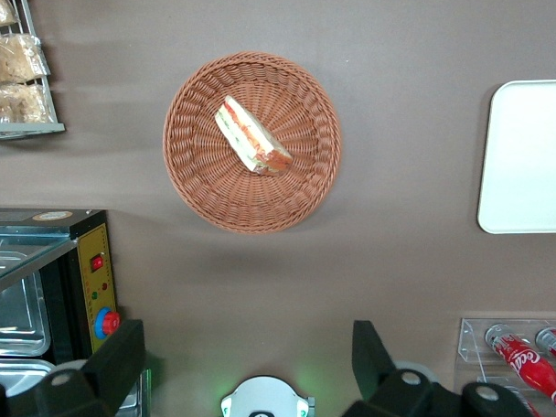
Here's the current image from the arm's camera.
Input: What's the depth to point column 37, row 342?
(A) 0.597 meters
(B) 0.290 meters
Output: (A) 0.597 meters
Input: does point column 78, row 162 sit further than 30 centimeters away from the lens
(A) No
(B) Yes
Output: (B) Yes
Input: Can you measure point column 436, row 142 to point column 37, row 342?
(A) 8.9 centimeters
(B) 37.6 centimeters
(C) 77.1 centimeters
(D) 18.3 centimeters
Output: (C) 77.1 centimeters
